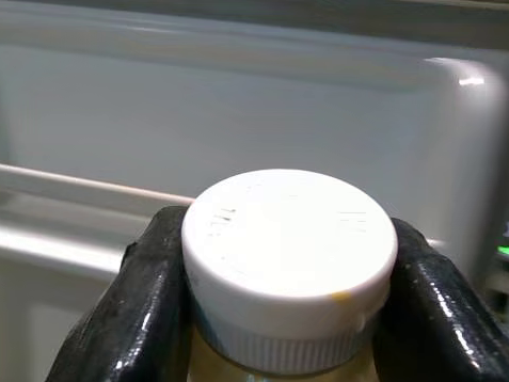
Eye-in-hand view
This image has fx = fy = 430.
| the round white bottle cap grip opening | 32mm. |
